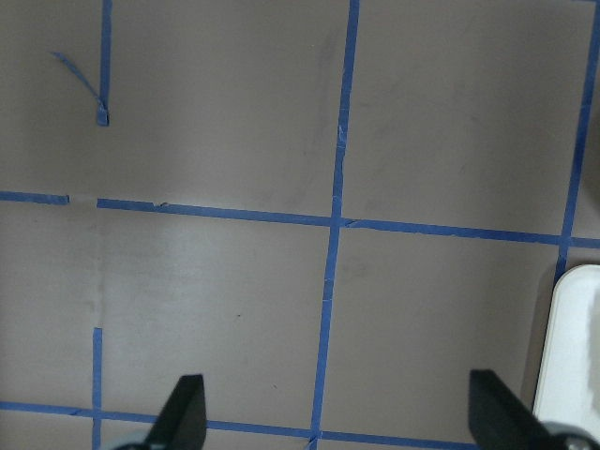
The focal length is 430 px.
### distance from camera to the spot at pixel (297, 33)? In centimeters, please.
43.0 centimeters

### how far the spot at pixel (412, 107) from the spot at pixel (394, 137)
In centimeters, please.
3.5 centimeters

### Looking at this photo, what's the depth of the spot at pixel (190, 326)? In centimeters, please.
47.2 centimeters

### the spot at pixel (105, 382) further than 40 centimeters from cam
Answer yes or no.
Yes

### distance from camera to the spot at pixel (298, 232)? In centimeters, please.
45.6 centimeters

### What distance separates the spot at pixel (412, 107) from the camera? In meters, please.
0.436 meters

